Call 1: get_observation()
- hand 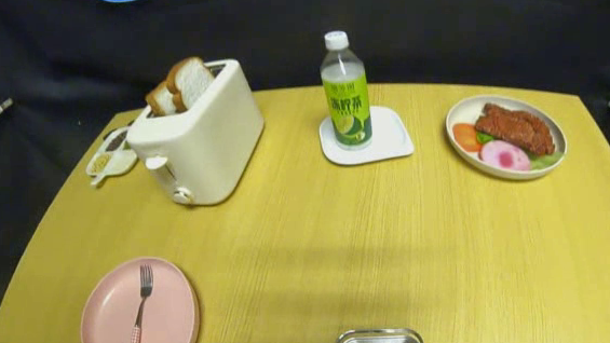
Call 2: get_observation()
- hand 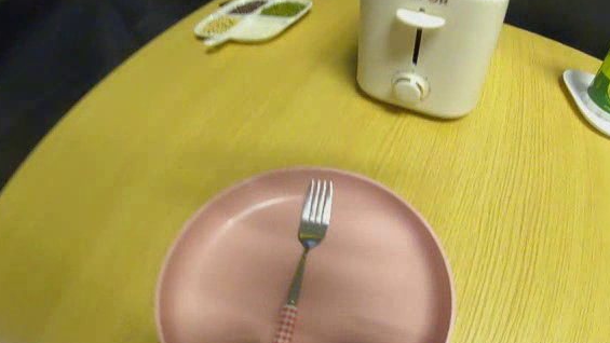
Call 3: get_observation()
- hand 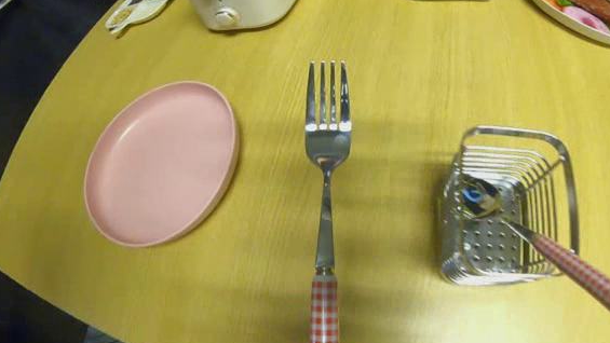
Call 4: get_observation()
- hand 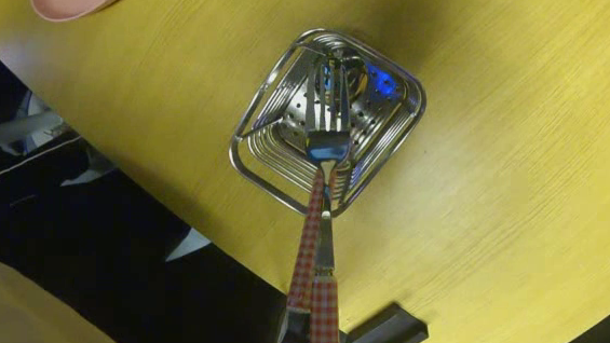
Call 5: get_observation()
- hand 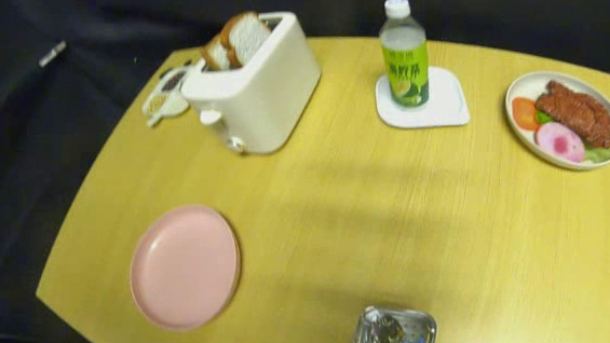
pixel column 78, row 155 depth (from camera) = 43in
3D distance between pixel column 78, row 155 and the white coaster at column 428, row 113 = 45in
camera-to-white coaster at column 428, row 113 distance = 20in
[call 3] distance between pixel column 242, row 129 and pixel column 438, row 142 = 8in
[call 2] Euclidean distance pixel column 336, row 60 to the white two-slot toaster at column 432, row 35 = 7in
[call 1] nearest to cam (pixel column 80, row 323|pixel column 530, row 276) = pixel column 530, row 276
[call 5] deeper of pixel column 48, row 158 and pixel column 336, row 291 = pixel column 48, row 158
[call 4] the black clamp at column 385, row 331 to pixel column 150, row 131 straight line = 12in
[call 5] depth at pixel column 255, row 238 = 19in
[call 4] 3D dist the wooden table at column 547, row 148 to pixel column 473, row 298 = 7in
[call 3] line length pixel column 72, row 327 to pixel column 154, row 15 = 50in
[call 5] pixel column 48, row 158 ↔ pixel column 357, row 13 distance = 42in
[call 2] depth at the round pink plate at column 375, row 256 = 10in
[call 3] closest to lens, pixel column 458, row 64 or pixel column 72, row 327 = pixel column 458, row 64
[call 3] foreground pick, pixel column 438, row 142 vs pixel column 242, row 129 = pixel column 438, row 142
